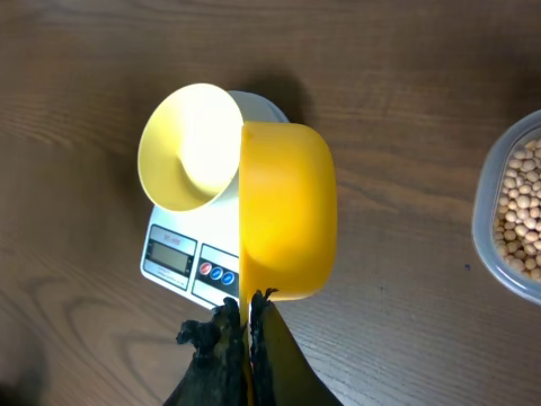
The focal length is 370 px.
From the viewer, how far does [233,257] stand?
1.161 ft

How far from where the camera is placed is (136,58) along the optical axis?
1.617ft

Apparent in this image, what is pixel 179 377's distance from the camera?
38.1cm

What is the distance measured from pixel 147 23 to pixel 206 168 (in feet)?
0.921

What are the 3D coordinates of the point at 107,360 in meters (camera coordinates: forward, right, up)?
(0.425, -0.197, -0.191)

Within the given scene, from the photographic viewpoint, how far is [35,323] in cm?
49.0

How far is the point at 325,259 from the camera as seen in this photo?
0.104 metres

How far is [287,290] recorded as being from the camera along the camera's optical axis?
102 mm

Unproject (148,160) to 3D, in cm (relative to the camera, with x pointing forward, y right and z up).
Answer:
(34.9, -12.0, 4.1)

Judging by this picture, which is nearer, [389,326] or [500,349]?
[500,349]

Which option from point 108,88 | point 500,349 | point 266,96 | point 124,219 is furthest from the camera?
point 108,88

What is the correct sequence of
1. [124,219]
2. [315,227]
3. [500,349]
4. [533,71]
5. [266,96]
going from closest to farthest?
[315,227] → [500,349] → [533,71] → [266,96] → [124,219]

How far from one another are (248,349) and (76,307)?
47.9 centimetres

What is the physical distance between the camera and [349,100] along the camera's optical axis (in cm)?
35.5

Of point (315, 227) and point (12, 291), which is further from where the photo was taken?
point (12, 291)

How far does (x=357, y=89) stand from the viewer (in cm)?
35.4

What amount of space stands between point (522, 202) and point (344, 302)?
0.152 meters

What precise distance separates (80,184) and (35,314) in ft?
0.649

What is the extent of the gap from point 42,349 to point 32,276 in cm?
10.6

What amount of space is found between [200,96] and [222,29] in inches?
5.97

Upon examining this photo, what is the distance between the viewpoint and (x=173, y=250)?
15.28 inches

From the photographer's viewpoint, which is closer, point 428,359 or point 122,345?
point 428,359

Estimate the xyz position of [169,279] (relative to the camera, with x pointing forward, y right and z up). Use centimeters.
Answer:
(38.9, -11.0, -8.3)
